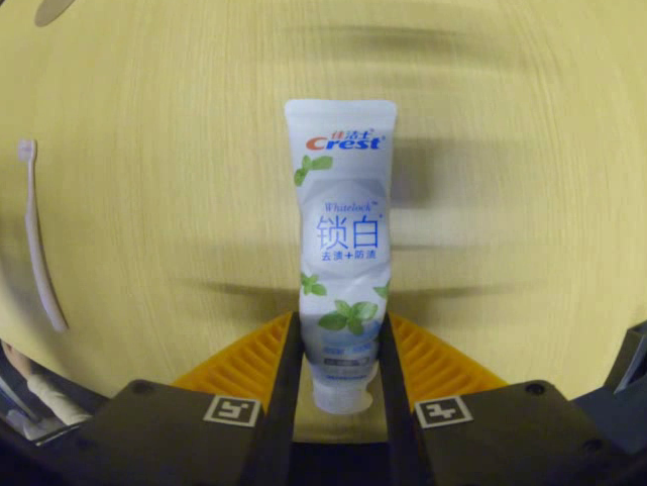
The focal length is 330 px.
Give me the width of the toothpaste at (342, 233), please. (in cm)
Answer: 3.2
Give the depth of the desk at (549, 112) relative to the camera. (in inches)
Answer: 5.3
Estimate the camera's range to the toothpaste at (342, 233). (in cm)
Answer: 11.6
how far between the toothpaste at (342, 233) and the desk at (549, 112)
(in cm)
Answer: 12.3
